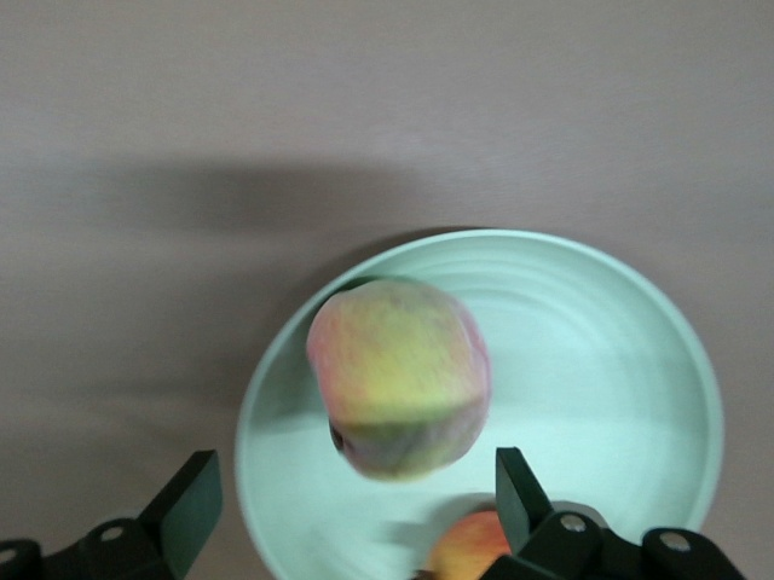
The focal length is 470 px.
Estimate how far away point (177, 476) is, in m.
0.133
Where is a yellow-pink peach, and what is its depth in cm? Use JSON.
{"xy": [400, 376], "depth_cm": 15.7}
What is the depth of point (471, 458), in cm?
24.1
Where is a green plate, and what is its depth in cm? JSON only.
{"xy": [630, 351], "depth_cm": 22.8}
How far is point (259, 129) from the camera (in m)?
0.207
